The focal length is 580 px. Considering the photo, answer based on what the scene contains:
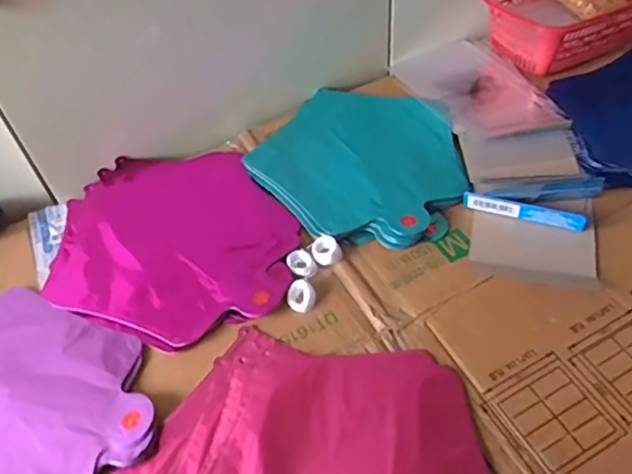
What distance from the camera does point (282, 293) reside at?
0.541 metres

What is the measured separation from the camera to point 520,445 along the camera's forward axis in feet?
1.483

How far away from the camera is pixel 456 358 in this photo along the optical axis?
0.498m

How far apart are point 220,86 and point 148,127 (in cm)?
10.5

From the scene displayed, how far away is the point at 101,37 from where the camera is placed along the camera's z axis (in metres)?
0.593

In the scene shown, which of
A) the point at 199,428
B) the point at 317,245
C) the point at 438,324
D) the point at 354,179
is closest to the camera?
the point at 199,428

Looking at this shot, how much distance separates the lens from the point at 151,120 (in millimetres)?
688

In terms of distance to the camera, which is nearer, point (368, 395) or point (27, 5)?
point (368, 395)

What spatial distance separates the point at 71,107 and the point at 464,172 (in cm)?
43.1

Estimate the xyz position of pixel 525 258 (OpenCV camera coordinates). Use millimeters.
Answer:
(205, 21, 567)

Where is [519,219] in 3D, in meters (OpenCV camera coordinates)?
(0.207, -0.018, 0.589)

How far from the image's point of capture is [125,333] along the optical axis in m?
0.532

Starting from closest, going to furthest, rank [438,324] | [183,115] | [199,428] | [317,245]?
[199,428] < [438,324] < [317,245] < [183,115]

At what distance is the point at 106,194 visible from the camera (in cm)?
66.1

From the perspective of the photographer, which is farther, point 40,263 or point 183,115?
point 183,115

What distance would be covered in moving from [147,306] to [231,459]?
0.582 ft

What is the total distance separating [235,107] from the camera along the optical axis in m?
0.749

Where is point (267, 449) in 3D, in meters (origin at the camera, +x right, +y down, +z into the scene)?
(-0.037, 0.163, 0.444)

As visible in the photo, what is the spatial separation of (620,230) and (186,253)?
0.438m

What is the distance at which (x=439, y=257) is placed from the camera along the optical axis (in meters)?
0.573

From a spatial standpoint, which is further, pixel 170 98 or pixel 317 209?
pixel 170 98

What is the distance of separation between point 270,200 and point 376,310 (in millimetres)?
178

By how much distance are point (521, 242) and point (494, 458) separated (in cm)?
22.3
